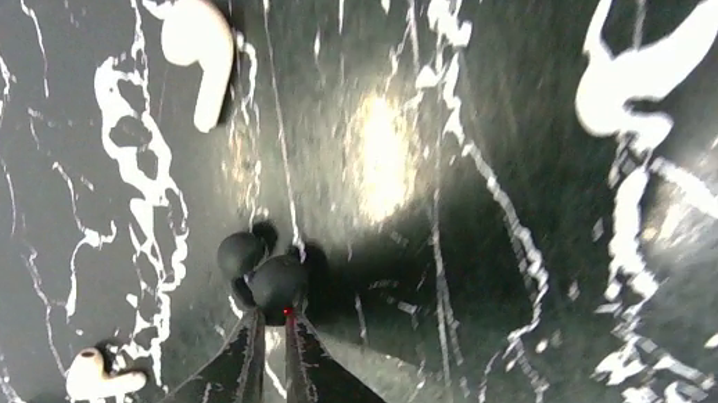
How far are the pincers' tips from the white earbud located at column 197, row 35? No need to be exact.
roughly 8 cm

